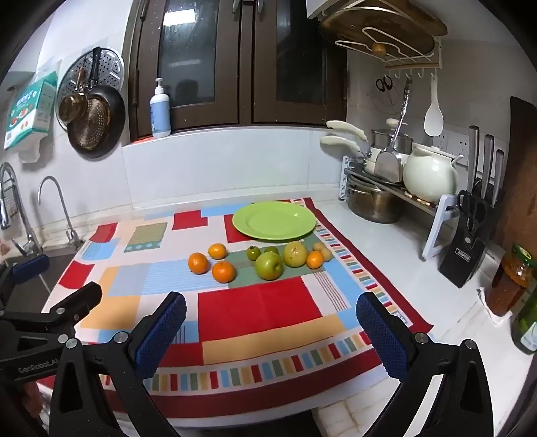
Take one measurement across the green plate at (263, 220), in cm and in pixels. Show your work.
Actual size ≈ 21.8 cm
Edge pixels: (232, 221), (315, 221)
Size in pixels = 315 - 232 = 83 px
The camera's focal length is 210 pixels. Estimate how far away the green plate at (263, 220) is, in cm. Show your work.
Depth = focal length * actual size / size in pixels = 210 * 21.8 / 83 = 55.2 cm
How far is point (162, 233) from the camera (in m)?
0.508
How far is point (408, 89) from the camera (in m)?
0.396
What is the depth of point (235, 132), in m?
0.549
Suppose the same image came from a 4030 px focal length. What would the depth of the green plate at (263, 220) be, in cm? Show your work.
Depth = focal length * actual size / size in pixels = 4030 * 21.8 / 83 = 1058.5 cm
